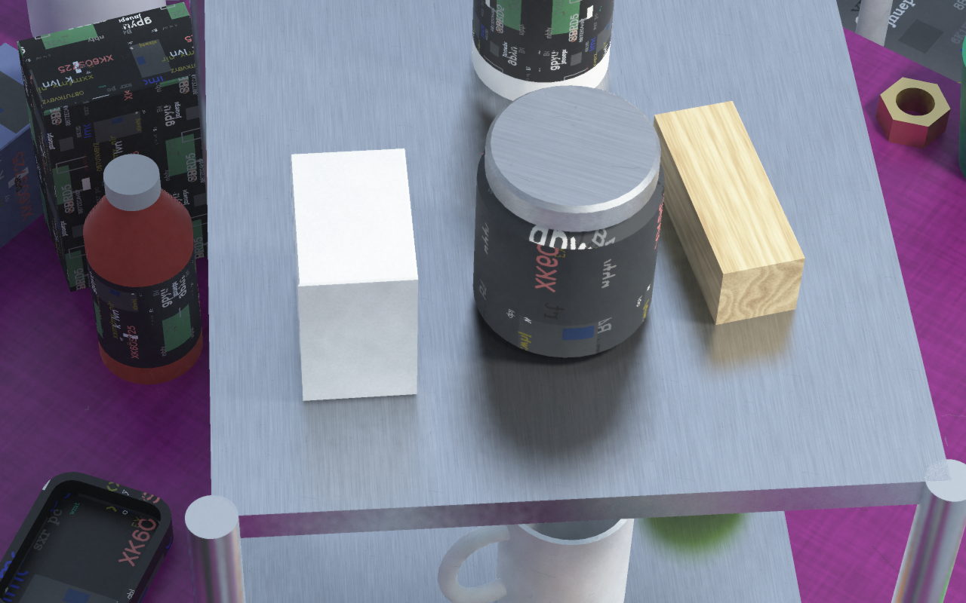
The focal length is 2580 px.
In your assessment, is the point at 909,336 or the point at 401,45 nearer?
the point at 909,336

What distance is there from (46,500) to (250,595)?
128 mm

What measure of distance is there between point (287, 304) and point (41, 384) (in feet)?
1.388

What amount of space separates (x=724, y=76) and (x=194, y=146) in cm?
39.3

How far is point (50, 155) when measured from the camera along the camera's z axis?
4.690ft

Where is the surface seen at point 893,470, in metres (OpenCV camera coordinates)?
(0.166, 0.069, 1.044)

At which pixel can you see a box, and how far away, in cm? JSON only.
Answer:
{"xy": [112, 116], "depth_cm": 142.4}

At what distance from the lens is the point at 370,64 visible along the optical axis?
46.66 inches

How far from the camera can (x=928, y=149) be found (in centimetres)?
161.3

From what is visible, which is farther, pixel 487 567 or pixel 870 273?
pixel 487 567

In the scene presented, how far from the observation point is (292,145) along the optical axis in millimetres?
1151

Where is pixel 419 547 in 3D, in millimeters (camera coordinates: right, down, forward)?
(-34, 133, 1392)

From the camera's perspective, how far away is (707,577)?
1.384m

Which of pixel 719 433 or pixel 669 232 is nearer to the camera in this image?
pixel 719 433

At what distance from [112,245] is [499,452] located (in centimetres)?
42.1

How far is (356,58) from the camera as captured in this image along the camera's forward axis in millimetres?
1187

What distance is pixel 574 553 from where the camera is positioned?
128.9cm

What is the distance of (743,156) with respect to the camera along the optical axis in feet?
3.636
